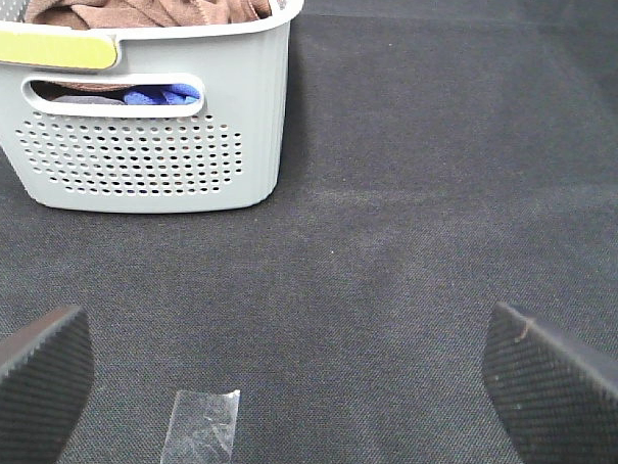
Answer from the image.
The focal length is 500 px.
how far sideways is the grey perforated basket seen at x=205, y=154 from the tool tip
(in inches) My estimate is 2.5 in to the left.
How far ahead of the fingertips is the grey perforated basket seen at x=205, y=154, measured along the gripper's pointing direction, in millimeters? Something like 292 mm.
